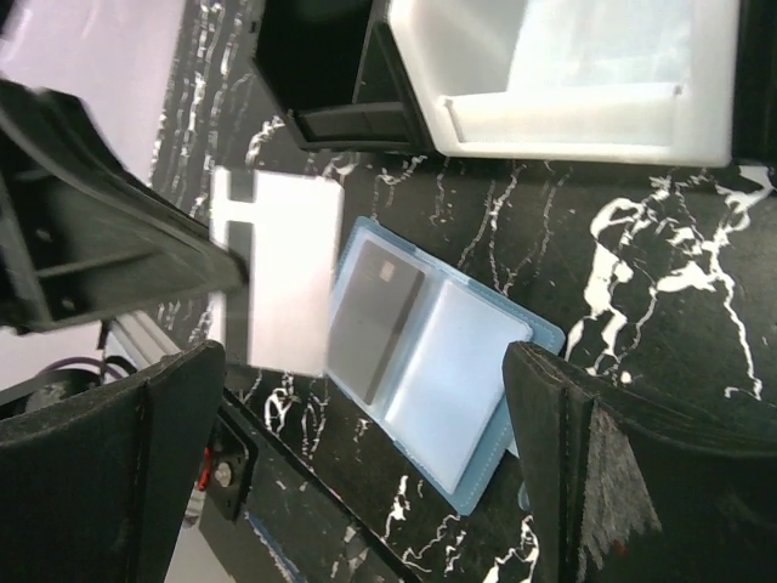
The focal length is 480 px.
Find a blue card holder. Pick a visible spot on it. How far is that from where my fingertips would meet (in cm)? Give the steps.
Where the fingertips would meet: pixel (363, 350), depth ≈ 14.9 cm
Blue card holder: pixel (421, 334), depth ≈ 25.8 cm
Forward = object depth - fingertip depth = 25.8 - 14.9 = 10.9 cm
Right of the fingertips ≈ 2.6 cm
Down from the fingertips ≈ 0.4 cm
Straight-line distance = √(forward² + right² + down²) = √(10.9² + 2.6² + 0.4²) = 11.2 cm
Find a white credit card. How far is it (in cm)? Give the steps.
Location: (279, 219)
Edges: (258, 367), (279, 174)
Size in the image = √((279 - 258)² + (367 - 174)²) = 194 px
Physical size ≈ 8.5 cm
Distance = focal length · physical size / size in the image = 480 · 8.5 / 194 = 21.0 cm
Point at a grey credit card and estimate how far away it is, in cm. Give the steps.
Location: (384, 286)
Edges: (343, 381), (396, 256)
Size in the image = √((396 - 343)² + (381 - 256)²) = 136 px
Physical size ≈ 8.4 cm
Distance = focal length · physical size / size in the image = 480 · 8.4 / 136 = 29.6 cm
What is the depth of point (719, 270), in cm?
17.4
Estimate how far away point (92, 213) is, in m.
0.195
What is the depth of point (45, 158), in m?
0.180
